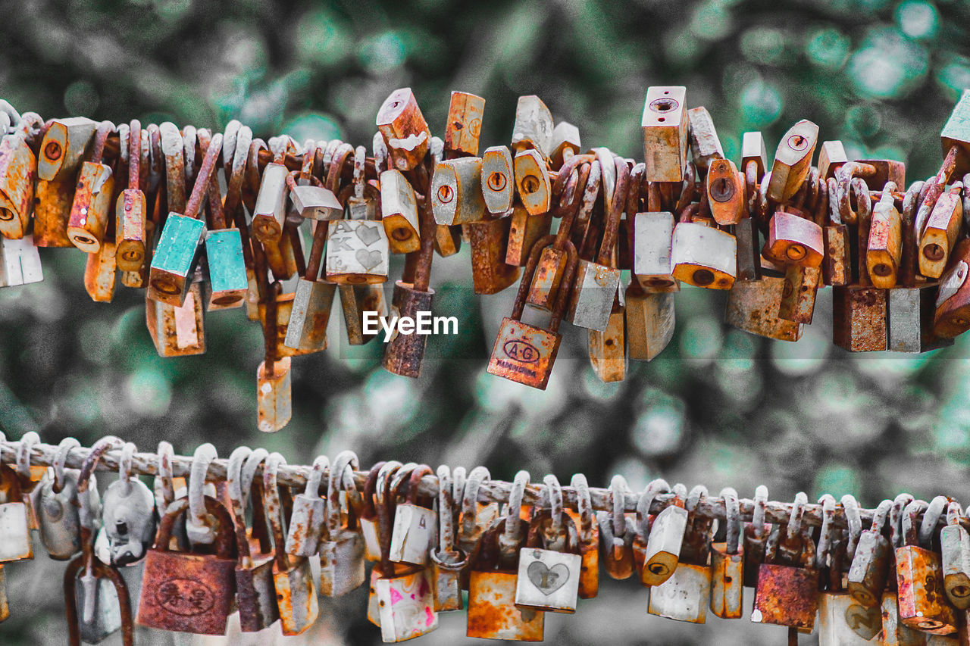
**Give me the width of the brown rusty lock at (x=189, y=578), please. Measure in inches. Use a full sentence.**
The width across the brown rusty lock at (x=189, y=578) works out to 2 inches.

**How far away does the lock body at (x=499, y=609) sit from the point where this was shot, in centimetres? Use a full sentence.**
The lock body at (x=499, y=609) has a depth from the camera of 58 centimetres.

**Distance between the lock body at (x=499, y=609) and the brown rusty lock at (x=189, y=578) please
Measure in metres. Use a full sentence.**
The distance of the lock body at (x=499, y=609) from the brown rusty lock at (x=189, y=578) is about 0.15 metres.

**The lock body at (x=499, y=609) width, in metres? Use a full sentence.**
To fit around the lock body at (x=499, y=609), the fingers should spread 0.04 metres.

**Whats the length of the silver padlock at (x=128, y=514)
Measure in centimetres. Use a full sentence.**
The longest side of the silver padlock at (x=128, y=514) is approximately 6 centimetres.

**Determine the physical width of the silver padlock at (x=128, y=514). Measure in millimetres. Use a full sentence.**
Edge to edge, the silver padlock at (x=128, y=514) spans 25 millimetres.

